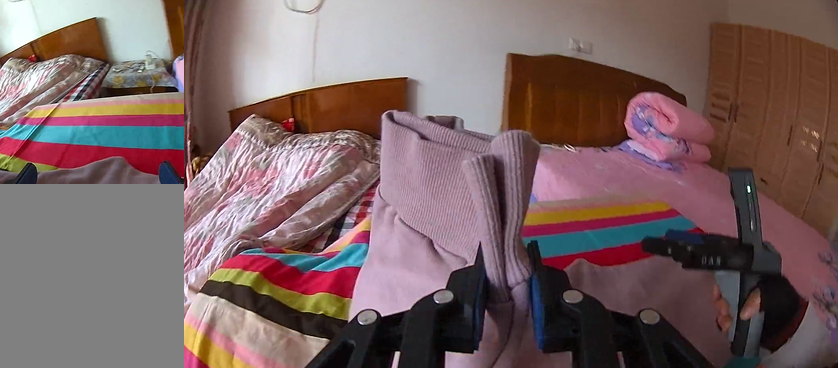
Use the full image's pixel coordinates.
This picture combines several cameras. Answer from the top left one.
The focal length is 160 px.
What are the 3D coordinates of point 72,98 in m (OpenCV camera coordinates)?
(-0.130, 0.041, 1.034)

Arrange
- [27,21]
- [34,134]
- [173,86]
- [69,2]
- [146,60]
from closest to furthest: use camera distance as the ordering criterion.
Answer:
[34,134]
[173,86]
[146,60]
[69,2]
[27,21]

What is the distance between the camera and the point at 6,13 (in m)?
1.635

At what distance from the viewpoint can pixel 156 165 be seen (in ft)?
0.739

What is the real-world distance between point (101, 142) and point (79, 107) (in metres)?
0.179

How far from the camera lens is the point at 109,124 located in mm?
362

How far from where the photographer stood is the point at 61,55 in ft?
5.432

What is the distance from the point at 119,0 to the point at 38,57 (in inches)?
42.74

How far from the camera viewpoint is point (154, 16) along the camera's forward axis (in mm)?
1222

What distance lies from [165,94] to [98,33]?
1.180 metres

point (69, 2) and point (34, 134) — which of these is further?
point (69, 2)

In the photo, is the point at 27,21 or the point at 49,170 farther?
the point at 27,21

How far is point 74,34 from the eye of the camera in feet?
4.935

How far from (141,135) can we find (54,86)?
0.965 meters

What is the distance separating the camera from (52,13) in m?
1.505

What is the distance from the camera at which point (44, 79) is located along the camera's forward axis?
134.4 centimetres

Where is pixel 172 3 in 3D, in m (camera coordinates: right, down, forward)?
(0.617, -0.755, 1.018)
